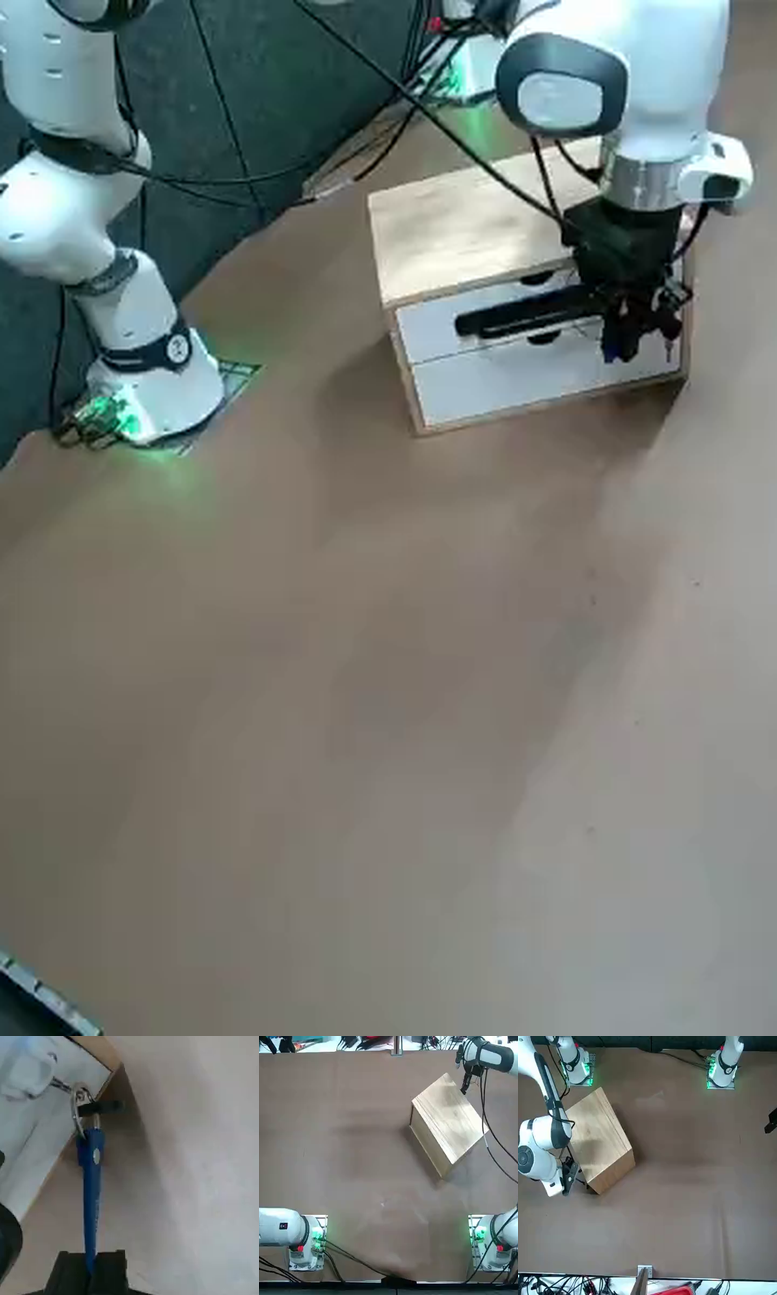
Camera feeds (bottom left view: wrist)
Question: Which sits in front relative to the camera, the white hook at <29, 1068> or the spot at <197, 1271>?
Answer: The white hook at <29, 1068>

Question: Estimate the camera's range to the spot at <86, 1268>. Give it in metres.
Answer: 0.128m

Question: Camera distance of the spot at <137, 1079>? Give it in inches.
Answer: 10.5in

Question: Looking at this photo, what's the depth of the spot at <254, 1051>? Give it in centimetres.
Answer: 25.4cm

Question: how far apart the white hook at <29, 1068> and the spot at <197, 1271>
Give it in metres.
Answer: 0.243m

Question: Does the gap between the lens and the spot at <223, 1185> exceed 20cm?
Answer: Yes

